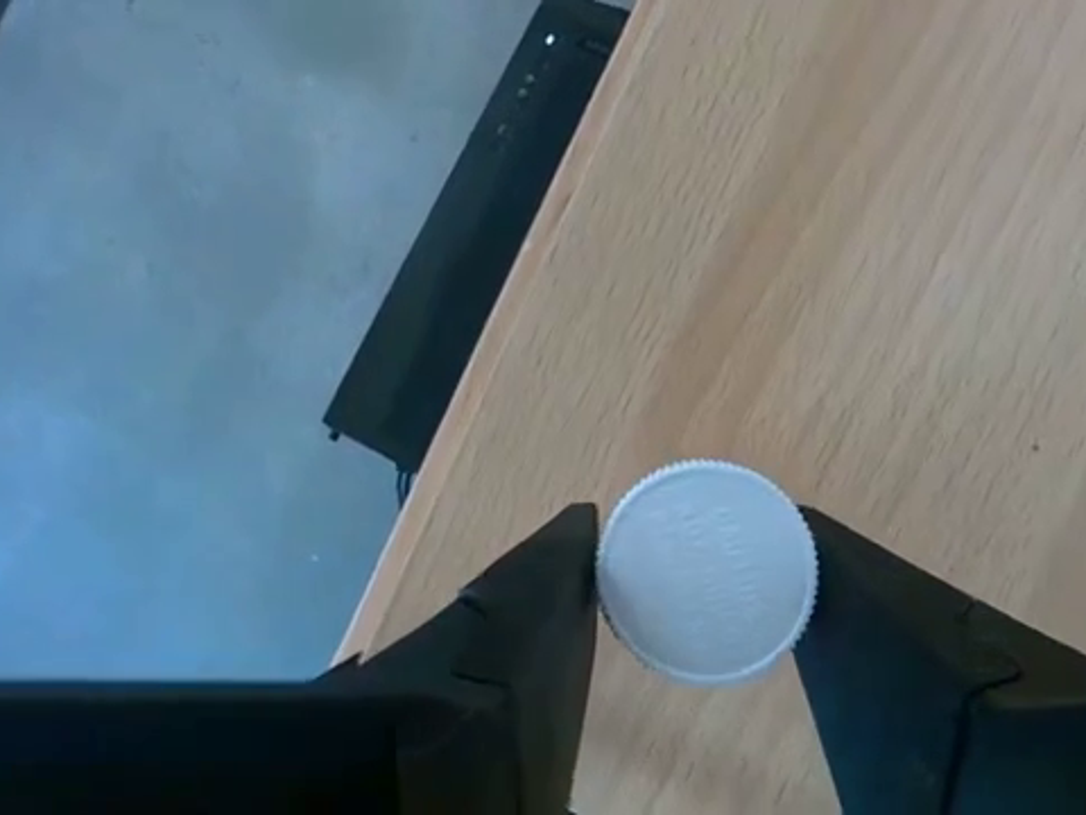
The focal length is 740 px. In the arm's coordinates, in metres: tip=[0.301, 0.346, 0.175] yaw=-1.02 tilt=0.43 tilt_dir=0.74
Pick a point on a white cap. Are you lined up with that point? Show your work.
White cap: pixel (709, 553)
Spot straight below the gripper: (703, 541)
Offset right in the image ≈ 0.001 m
Offset up in the image ≈ 0.002 m
Image right, in the arm's axes = (cos(yaw), sin(yaw)) = (cos(-1.02), sin(-1.02)) = (0.523, -0.852)
Image up, in the arm's axes = (-sin(yaw), cos(yaw)) = (0.852, 0.523)
Move = offset right × image right + offset up × image up = 0.001 × (0.523, -0.852) + 0.002 × (0.852, 0.523) = (0.002, 0.000) m
New position = tip + move = (0.301, 0.346) + (0.002, 0.000) = (0.303, 0.346) m
Distance to move = √(0.002² + 0.000²) = 0.002 m
Lined up (within 0.02 m)? 0.002 < 0.02, so yes
